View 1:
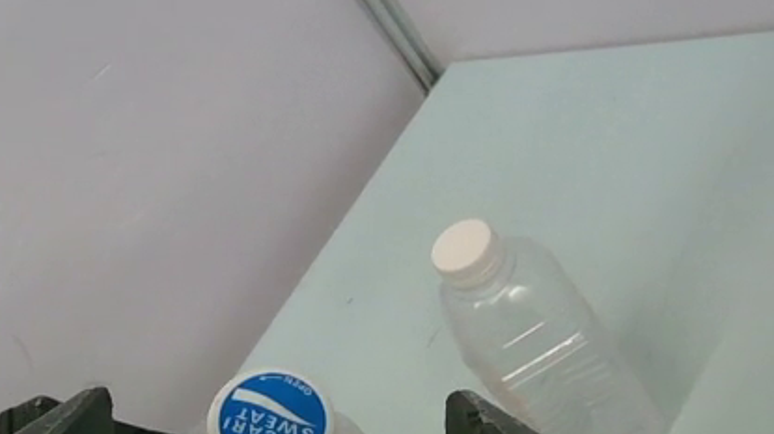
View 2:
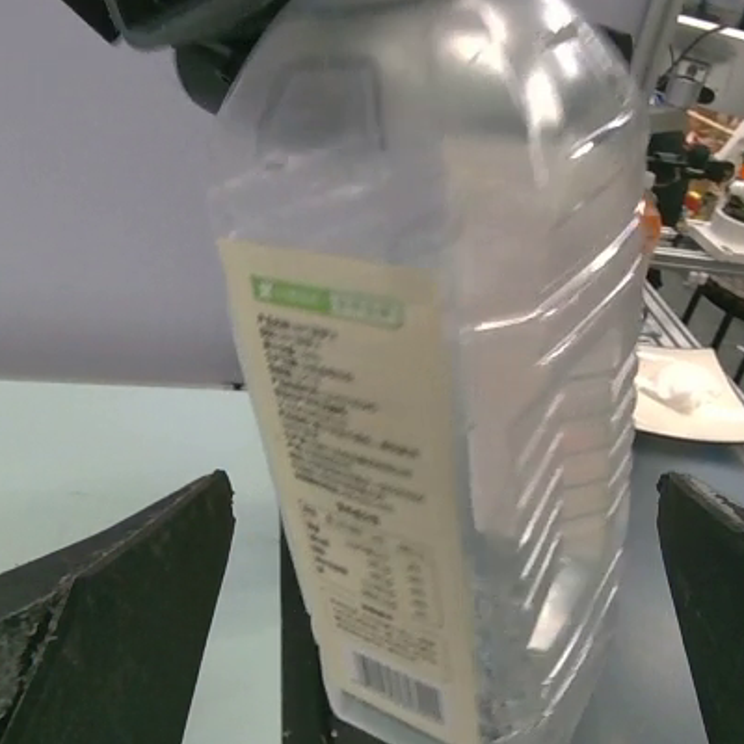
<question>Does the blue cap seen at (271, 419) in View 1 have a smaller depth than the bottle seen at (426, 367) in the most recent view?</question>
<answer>no</answer>
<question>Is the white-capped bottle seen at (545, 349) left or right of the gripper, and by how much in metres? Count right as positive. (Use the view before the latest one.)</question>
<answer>+0.159</answer>
